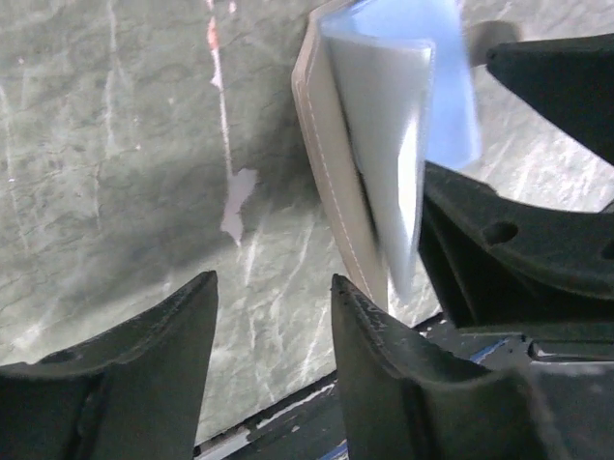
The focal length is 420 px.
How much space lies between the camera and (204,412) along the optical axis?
201 mm

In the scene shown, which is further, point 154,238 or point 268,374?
point 268,374

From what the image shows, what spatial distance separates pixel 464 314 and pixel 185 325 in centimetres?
10.5

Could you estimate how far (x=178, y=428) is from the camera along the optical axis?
0.10 m

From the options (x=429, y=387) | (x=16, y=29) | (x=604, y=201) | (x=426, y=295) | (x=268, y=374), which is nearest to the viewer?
(x=429, y=387)

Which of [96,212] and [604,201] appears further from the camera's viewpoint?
[604,201]

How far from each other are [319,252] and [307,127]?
68mm

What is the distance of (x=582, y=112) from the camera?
170 millimetres

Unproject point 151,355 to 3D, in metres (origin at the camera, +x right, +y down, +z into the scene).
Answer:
(-0.030, 0.024, 0.078)

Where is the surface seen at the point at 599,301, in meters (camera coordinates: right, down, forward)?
(0.062, 0.015, 0.091)

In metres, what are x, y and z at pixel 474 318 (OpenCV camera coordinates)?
(0.057, 0.030, 0.145)

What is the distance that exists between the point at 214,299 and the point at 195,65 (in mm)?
81

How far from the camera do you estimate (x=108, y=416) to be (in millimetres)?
60

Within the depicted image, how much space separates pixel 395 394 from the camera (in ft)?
0.20

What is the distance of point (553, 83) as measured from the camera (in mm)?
171

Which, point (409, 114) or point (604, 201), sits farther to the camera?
point (604, 201)

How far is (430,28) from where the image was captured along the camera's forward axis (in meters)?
0.19

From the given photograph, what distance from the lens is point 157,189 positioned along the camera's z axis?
0.495 ft

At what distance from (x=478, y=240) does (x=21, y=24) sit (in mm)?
140

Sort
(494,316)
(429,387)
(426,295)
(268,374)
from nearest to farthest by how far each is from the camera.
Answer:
(429,387) → (494,316) → (268,374) → (426,295)

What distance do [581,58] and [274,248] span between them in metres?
0.14

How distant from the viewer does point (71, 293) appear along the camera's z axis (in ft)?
0.47

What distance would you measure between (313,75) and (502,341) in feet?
1.03
